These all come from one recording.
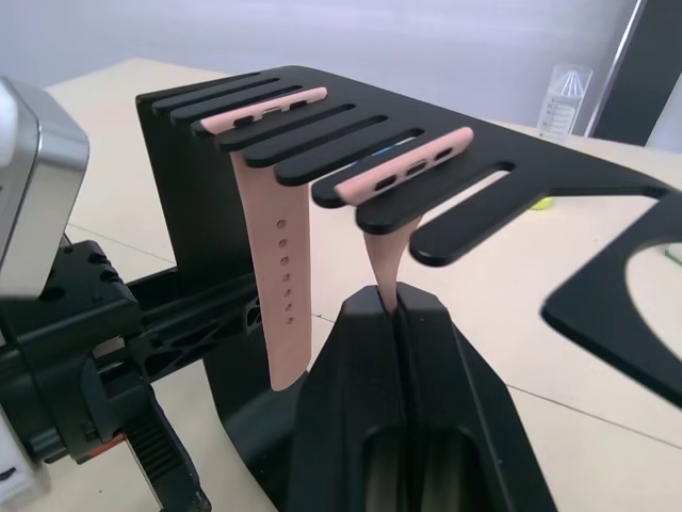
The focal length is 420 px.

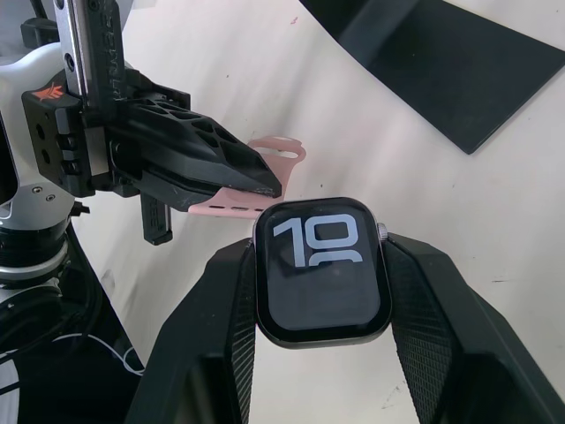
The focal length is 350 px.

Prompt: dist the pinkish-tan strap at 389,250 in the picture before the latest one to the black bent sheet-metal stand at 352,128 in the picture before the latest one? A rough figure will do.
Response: About 1 inch

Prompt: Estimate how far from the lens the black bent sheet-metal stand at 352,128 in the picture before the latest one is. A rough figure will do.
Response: About 3 inches

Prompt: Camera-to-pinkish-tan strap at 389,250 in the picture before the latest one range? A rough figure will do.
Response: About 3 inches

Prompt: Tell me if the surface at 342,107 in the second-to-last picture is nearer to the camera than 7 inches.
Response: Yes

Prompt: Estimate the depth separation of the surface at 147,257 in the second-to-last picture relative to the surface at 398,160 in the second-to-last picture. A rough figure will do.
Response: About 10 inches

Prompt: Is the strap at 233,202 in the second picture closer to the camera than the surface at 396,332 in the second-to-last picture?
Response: No

